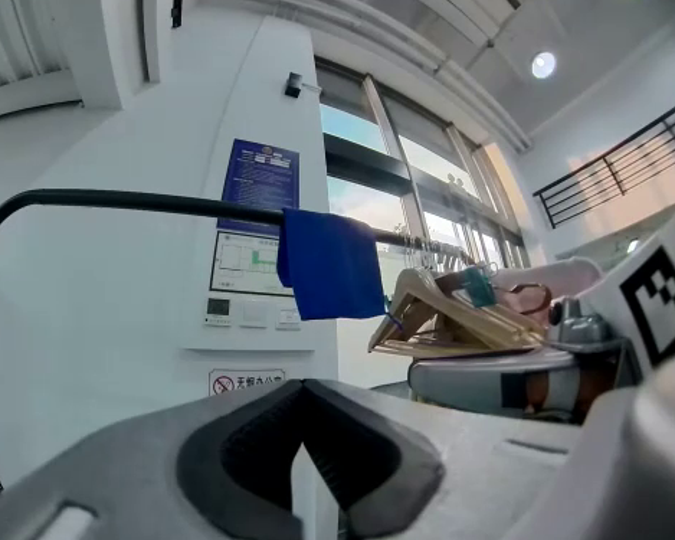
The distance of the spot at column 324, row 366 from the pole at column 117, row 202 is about 27.4 in.
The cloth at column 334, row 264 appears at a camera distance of 11.6 in.
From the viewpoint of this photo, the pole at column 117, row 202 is 7.7 in away.
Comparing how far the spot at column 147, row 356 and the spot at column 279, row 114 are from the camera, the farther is the spot at column 279, row 114.
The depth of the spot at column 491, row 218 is 93.7 in.
